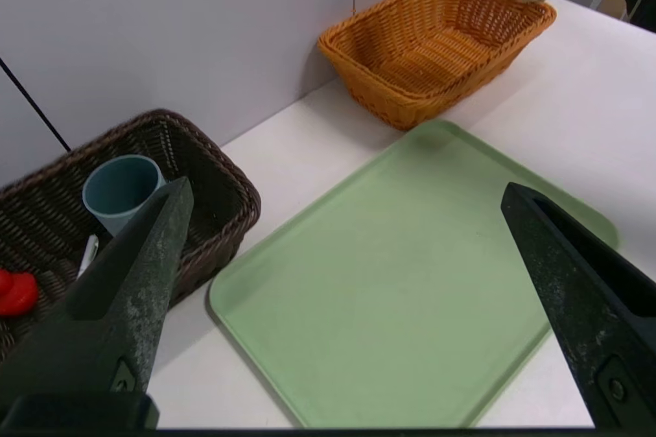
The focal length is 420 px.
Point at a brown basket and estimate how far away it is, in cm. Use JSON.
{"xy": [21, 231], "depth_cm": 42.7}
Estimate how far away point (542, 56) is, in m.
0.640
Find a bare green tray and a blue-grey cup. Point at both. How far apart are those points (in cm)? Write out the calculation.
Bare green tray: at (376, 306), depth ≈ 42.3 cm
Blue-grey cup: at (120, 186), depth ≈ 41.8 cm
Gap in the image plane ≈ 28.4 cm
Depth gap = 42.3 - 41.8 = 0.5 cm
Straight-line distance = √(gap in the image plane² + depth gap²) = √(28.4² + 0.5²) = 28.4 cm
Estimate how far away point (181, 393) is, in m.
0.390
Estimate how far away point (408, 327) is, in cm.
40.7
